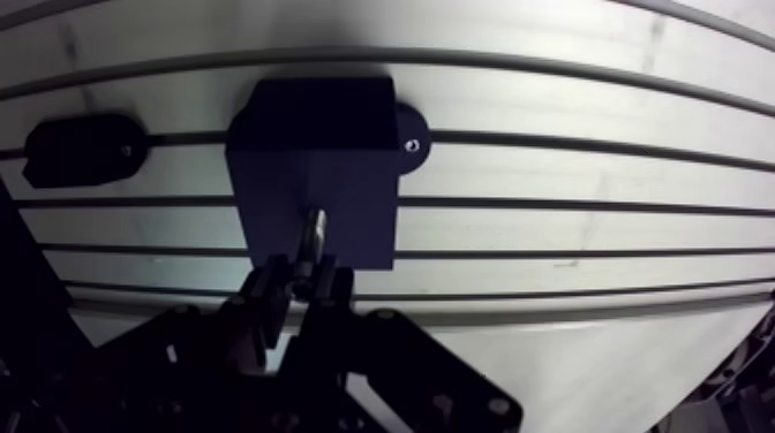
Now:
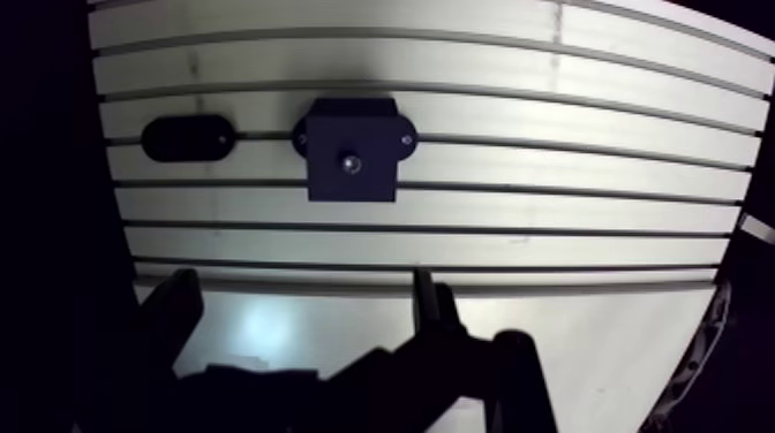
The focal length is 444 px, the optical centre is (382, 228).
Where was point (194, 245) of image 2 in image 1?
[128, 271]
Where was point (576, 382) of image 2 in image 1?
[602, 394]
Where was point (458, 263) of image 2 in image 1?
[480, 290]
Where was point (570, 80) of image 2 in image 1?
[674, 57]
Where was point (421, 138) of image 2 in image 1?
[436, 137]
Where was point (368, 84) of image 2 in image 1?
[348, 53]
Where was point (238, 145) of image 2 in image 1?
[152, 154]
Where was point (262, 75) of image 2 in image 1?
[168, 49]
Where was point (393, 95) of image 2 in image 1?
[390, 70]
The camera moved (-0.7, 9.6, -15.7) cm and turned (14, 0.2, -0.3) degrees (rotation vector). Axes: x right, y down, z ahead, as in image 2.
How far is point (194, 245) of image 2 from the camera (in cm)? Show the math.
In image 1: (128, 271)
Lens distortion: too large to triangulate
Estimated depth ≈ 47.5 cm
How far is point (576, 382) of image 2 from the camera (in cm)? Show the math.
In image 1: (602, 394)
Lens distortion: too large to triangulate
Estimated depth ≈ 57.6 cm
